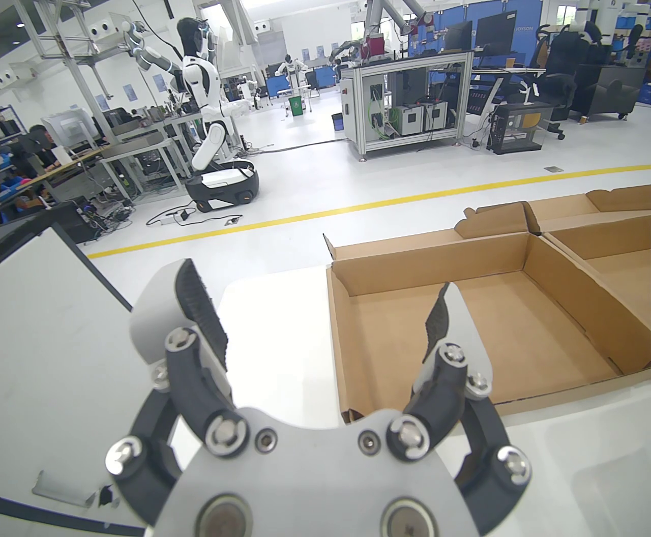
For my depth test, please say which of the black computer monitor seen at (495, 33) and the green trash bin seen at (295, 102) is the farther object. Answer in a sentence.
Of the black computer monitor seen at (495, 33) and the green trash bin seen at (295, 102), the more remote from the camera is the green trash bin.

